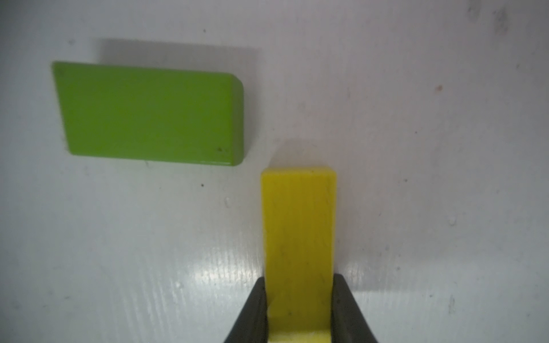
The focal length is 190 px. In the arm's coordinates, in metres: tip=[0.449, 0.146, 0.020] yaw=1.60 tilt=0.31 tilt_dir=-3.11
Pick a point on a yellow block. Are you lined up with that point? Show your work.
Yellow block: pixel (298, 225)
Where the gripper would land: (291, 286)
Error right in the image ≈ 0.002 m
Error up in the image ≈ 0.036 m
Image right, in the arm's axes = (cos(yaw), sin(yaw)) = (cos(1.60), sin(1.60)) = (-0.029, 1.000)
Image up, in the arm's axes = (-sin(yaw), cos(yaw)) = (-1.000, -0.029)
Move = error right * image right + error up * image up = 0.002 * (-0.029, 1.000) + 0.036 * (-1.000, -0.029) = (-0.036, 0.001) m
New position = tip + move = (0.449, 0.146) + (-0.036, 0.001) = (0.413, 0.147) m
Distance to move = sqrt((-0.036)^2 + 0.001^2) = 0.036 m
Lined up (within 0.02 m)? 0.036 >= 0.02, so no
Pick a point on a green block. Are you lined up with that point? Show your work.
Green block: pixel (148, 115)
Where the gripper would land: (291, 286)
Error right in the image ≈ -0.052 m
Error up in the image ≈ 0.075 m
Image right, in the arm's axes = (cos(yaw), sin(yaw)) = (cos(1.60), sin(1.60)) = (-0.029, 1.000)
Image up, in the arm's axes = (-sin(yaw), cos(yaw)) = (-1.000, -0.029)
Move = error right * image right + error up * image up = -0.052 * (-0.029, 1.000) + 0.075 * (-1.000, -0.029) = (-0.073, -0.054) m
New position = tip + move = (0.449, 0.146) + (-0.073, -0.054) = (0.376, 0.092) m
Distance to move = sqrt((-0.073)^2 + (-0.054)^2) = 0.091 m
Lined up (within 0.02 m)? 0.091 >= 0.02, so no
